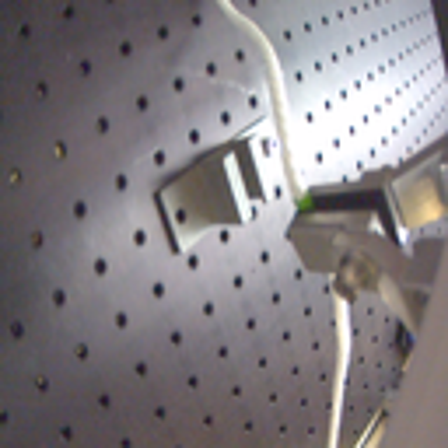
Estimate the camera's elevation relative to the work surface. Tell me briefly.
The lens's height over the work surface is 18.6 centimetres.
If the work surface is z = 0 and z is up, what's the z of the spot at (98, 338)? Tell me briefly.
Measured up from the work surface, the spot at (98, 338) is at 0.0 centimetres.
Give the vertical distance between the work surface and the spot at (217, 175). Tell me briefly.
Measured up from the work surface, the spot at (217, 175) is at 2.0 centimetres.
